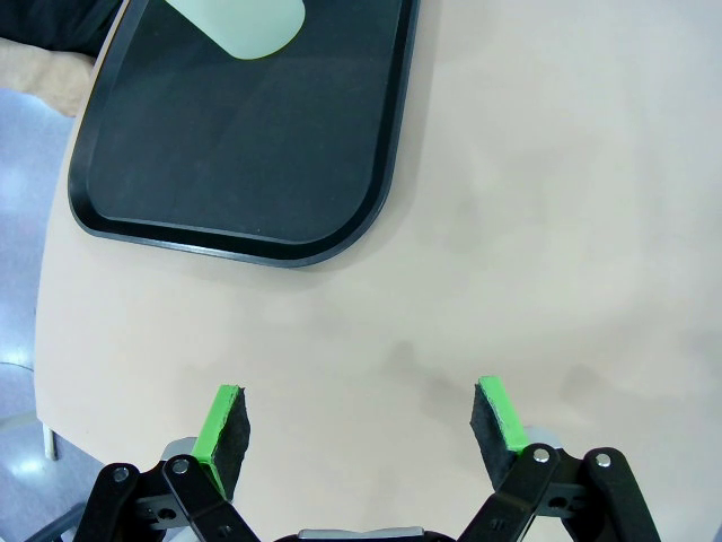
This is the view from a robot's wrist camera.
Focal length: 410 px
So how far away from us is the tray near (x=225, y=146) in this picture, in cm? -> The tray near (x=225, y=146) sits about 25.0 cm away.
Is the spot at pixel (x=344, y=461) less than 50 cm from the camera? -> yes
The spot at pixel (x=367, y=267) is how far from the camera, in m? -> Close to 0.230 m.
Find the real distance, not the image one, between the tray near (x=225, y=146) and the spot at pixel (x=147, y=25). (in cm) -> It's about 16.9 cm.
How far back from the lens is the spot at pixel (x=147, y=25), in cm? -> Estimated at 27.5 cm.
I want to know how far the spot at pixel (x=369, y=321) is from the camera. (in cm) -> Around 22.7 cm.
